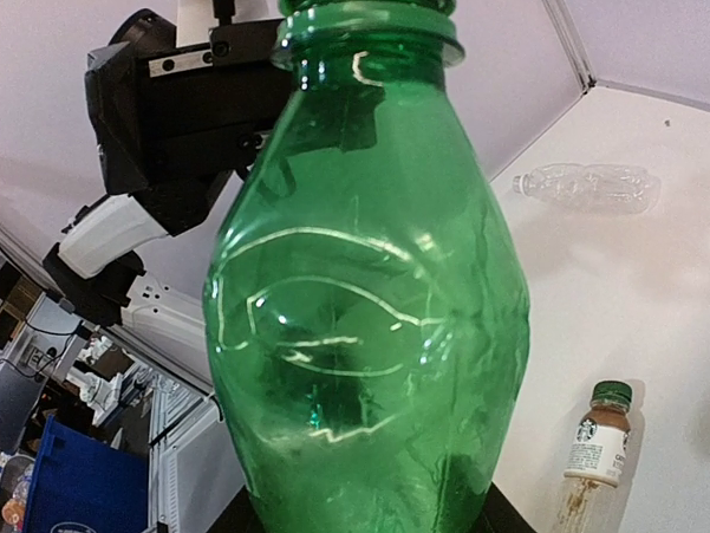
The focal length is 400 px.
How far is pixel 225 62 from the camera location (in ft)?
0.515

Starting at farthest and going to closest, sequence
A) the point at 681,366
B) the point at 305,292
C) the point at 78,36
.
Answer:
1. the point at 78,36
2. the point at 681,366
3. the point at 305,292

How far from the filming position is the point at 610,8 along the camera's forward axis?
50.5cm

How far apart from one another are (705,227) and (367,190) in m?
0.525

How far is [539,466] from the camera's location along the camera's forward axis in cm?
34.4

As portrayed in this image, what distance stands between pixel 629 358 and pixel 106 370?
1367 mm

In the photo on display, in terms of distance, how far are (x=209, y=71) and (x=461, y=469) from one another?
184 millimetres

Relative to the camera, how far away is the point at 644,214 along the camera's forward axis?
0.431 metres

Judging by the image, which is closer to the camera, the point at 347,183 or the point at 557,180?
the point at 347,183

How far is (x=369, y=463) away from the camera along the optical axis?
0.154ft

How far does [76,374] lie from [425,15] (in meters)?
1.408

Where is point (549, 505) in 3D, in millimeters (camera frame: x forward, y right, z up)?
(309, 187, -230)

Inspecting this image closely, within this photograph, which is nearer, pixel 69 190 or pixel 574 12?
pixel 69 190

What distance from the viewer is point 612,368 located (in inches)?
13.95

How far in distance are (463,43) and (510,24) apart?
0.119m

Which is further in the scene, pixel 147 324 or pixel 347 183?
pixel 147 324

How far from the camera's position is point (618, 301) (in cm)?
39.4

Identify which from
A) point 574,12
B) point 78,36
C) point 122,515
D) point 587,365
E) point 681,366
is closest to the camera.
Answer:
point 681,366

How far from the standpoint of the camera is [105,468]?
93.5 centimetres

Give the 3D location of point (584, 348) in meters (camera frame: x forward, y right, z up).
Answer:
(0.391, 0.254, -0.090)

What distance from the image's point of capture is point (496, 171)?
689 mm

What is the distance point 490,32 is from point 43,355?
3.496 ft

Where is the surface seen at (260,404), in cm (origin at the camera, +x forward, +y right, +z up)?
(4.9, -1.2, -1.8)
